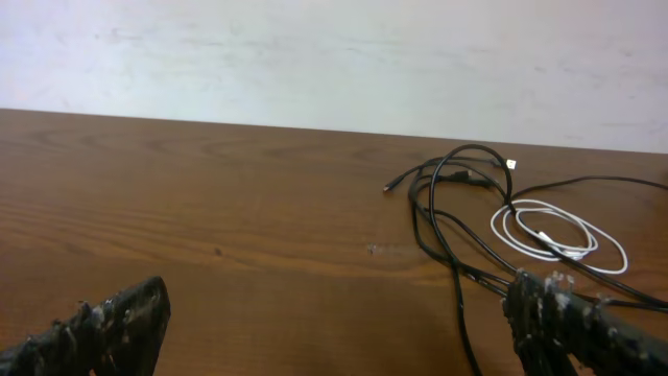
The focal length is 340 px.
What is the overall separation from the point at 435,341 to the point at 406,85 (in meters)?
0.398

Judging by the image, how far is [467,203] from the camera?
431mm

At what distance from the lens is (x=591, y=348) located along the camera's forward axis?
0.216ft

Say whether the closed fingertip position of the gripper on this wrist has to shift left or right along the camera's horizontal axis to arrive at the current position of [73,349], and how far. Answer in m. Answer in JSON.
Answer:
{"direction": "left", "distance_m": 0.047}

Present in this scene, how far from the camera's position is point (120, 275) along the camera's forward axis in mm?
310

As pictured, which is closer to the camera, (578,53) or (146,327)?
(146,327)

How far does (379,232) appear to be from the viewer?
37.6 centimetres

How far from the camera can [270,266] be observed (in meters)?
0.326

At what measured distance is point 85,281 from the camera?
0.301 meters

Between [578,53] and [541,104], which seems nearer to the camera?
[578,53]

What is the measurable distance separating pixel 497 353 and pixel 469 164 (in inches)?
12.58

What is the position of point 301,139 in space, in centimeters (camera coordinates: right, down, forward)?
(-5.0, -7.9, 57.1)

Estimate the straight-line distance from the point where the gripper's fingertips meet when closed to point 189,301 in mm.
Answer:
237

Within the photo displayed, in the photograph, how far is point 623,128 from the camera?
0.549m

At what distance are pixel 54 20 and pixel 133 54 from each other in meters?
0.130

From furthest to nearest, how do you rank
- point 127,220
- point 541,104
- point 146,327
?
1. point 541,104
2. point 127,220
3. point 146,327

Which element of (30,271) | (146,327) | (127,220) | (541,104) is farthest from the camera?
(541,104)

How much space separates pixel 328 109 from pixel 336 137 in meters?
0.050

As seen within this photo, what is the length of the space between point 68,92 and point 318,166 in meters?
0.492

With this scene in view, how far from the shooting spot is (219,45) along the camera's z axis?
0.539 m

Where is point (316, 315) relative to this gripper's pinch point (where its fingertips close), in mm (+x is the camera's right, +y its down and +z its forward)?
(-12, 73, 187)

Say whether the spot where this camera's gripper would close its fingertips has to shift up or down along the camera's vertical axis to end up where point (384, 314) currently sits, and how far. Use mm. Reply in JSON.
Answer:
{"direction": "down", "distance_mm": 73}

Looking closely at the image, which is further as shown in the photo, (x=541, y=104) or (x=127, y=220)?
(x=541, y=104)

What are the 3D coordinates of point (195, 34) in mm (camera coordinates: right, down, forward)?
(-215, -240, 534)

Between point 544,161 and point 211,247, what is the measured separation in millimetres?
513

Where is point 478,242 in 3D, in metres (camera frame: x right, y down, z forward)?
(0.160, 0.061, 0.365)

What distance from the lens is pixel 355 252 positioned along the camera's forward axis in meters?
0.347
